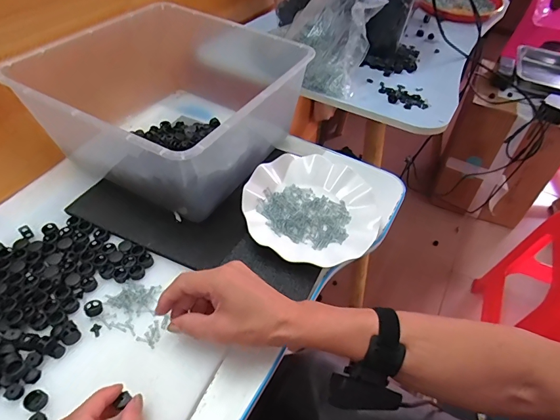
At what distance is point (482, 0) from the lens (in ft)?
3.004

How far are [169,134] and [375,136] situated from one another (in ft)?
1.231

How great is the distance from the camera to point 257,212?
1.603 ft

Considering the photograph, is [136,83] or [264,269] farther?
[136,83]

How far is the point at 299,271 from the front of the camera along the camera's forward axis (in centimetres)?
45.3

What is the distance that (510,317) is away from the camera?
119.6 centimetres

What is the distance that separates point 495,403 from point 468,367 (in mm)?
45

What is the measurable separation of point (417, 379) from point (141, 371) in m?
0.273

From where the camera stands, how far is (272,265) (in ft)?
1.516

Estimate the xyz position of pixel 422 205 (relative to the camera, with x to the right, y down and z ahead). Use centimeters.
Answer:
(54.1, -1.8, 137.2)

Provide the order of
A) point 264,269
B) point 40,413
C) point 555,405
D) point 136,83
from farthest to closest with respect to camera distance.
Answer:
1. point 136,83
2. point 264,269
3. point 40,413
4. point 555,405

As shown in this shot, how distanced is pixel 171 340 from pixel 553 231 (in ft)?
3.029

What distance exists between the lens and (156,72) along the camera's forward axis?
674 mm

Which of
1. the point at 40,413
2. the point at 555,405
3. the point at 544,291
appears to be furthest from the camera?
the point at 544,291

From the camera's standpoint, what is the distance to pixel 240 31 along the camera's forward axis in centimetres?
59.7

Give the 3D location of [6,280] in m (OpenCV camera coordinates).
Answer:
(-0.305, 0.079, 0.447)

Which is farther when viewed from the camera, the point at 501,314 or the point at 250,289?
the point at 501,314

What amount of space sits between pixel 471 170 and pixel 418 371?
104.2 cm

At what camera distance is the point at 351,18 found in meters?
0.602

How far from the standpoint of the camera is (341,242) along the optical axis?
0.484 metres

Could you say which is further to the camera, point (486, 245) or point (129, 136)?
point (486, 245)

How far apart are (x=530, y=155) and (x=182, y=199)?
1071 millimetres

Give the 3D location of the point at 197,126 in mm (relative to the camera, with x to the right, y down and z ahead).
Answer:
(-134, -136, 626)
